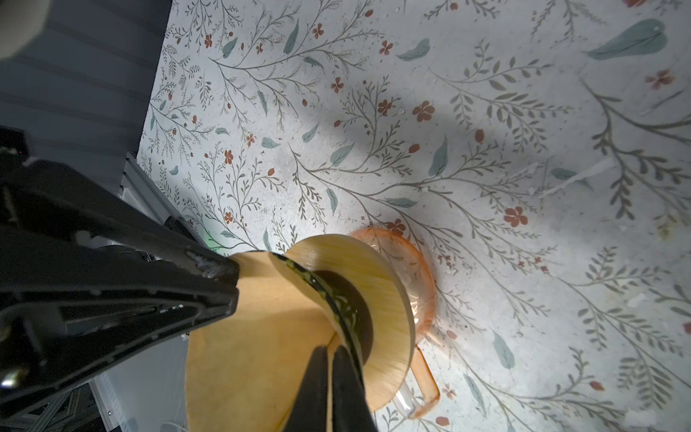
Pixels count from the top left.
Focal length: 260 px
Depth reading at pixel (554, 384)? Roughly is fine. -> About 188 millimeters.
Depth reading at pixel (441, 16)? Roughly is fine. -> About 214 millimeters.
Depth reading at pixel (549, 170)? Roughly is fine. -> About 185 millimeters.
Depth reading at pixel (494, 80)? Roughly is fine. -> About 199 millimeters.
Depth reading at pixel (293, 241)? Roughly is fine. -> About 293 millimeters.
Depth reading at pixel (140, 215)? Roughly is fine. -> About 98 millimeters.
